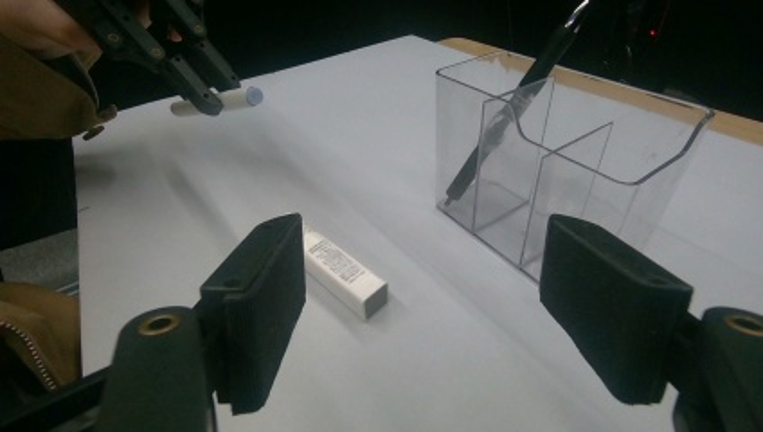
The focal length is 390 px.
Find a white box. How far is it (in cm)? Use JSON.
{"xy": [348, 274], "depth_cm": 21.9}
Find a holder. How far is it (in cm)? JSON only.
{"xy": [576, 170], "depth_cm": 17.5}
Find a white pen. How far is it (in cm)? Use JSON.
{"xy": [229, 99], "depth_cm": 25.7}
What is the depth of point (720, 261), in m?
0.236
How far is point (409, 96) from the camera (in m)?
0.466
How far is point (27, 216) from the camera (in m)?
1.280
